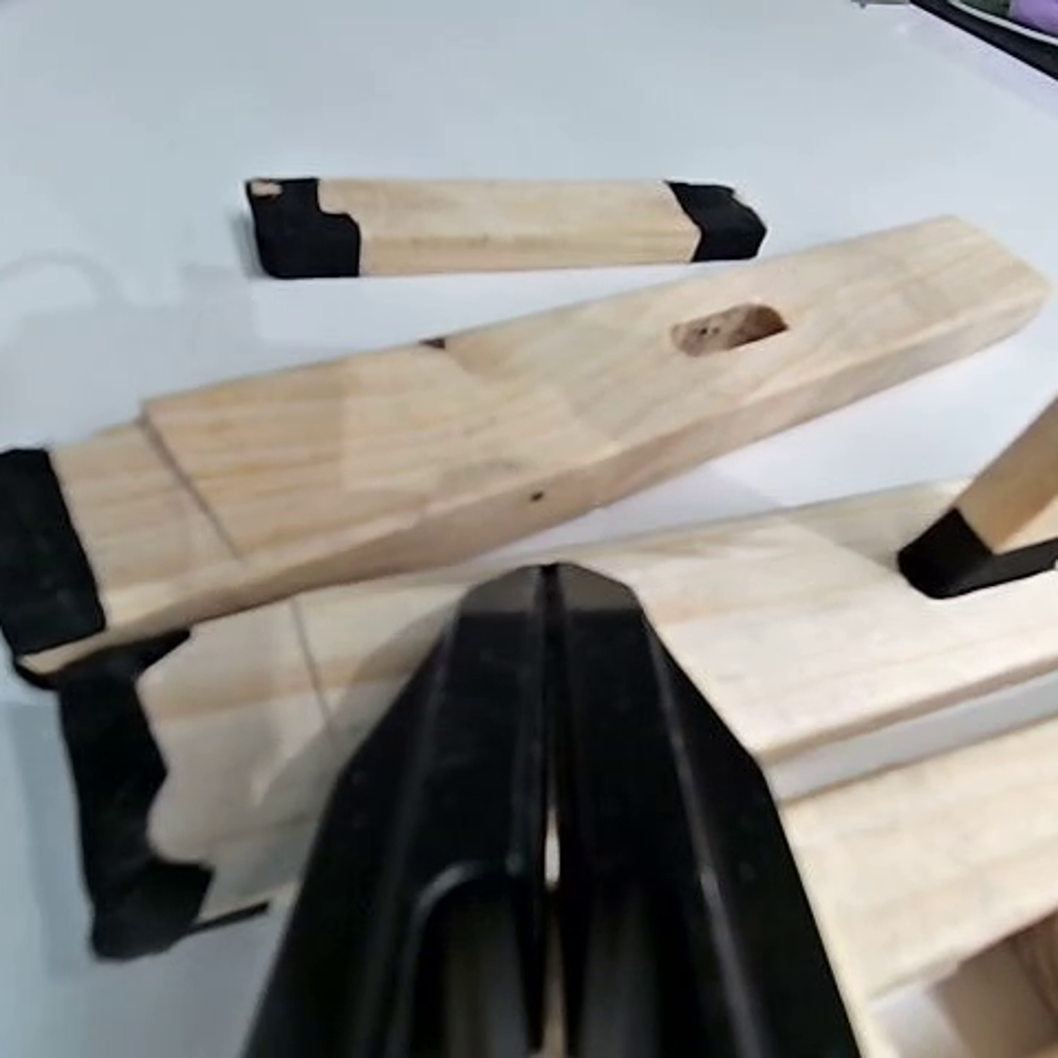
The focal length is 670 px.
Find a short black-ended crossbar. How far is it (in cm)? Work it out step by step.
Location: (497, 221)
Edge pixels: (252, 229), (765, 229)
Apparent size = 765 - 252 = 513 px
Physical size: about 13.7 cm
Distance from the camera = focal length * physical size / apparent size = 670 * 13.7 / 513 = 17.9 cm
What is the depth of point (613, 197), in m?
0.184
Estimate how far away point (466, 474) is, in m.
0.108
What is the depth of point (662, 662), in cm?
7.0
